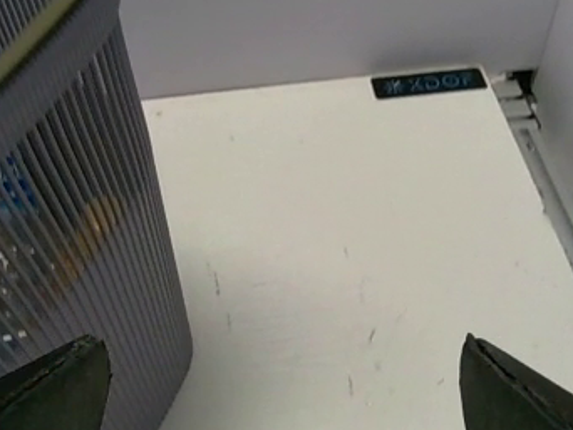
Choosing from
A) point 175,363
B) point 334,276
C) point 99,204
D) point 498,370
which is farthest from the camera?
point 334,276

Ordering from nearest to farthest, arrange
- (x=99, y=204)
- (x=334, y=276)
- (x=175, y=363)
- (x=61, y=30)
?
1. (x=61, y=30)
2. (x=99, y=204)
3. (x=175, y=363)
4. (x=334, y=276)

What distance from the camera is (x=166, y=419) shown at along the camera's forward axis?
0.443 meters

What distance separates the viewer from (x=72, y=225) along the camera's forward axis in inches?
10.69

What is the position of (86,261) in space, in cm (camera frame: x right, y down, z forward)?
(-8.7, 2.1, 28.7)

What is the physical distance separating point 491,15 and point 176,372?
44.0 centimetres

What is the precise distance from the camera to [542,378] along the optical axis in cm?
11.4

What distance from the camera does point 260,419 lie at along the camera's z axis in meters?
0.439

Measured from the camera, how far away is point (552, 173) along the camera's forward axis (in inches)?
23.83

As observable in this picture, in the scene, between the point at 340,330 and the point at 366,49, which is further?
the point at 366,49

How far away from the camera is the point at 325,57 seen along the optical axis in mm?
646

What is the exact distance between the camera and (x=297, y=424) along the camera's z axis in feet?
1.428

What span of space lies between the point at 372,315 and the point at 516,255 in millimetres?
129

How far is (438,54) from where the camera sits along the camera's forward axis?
0.657m

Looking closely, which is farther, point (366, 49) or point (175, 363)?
point (366, 49)

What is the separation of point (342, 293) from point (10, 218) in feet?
1.006

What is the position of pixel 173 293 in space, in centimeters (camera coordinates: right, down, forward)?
(-7.0, 4.9, 40.6)

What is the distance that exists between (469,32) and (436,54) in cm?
3.7

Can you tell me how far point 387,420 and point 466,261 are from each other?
0.492ft

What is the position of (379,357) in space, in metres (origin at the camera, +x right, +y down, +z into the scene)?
(0.067, 0.103, 0.464)

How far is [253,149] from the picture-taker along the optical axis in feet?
1.994

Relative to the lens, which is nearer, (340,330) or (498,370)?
(498,370)

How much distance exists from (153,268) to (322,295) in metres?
0.178
